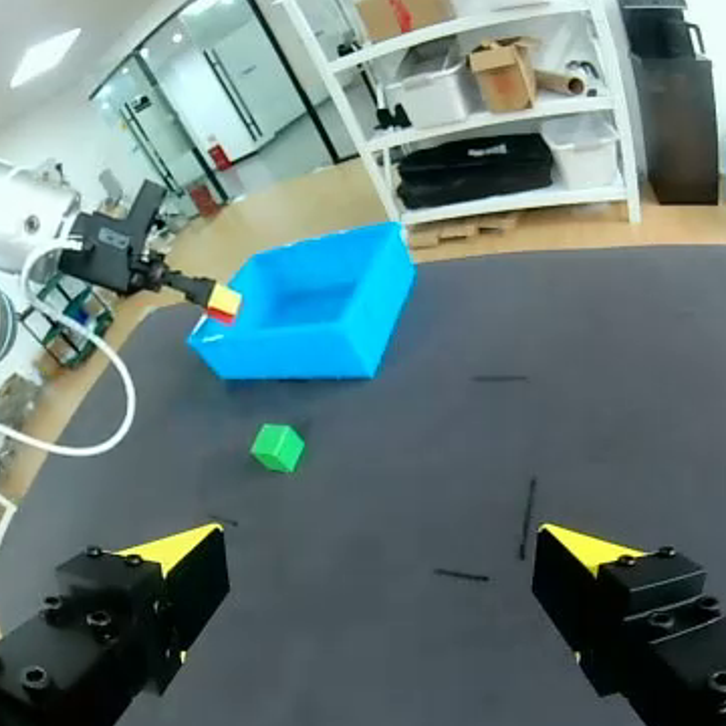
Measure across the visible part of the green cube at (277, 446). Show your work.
Physical span ≈ 4.7 cm
Endpoints: (255, 436), (302, 459)
Span in pixels = sqrt((302 - 255)^2 + (459 - 436)^2) = 52 px
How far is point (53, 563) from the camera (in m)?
0.398
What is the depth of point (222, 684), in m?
0.245
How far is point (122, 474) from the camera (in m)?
0.460
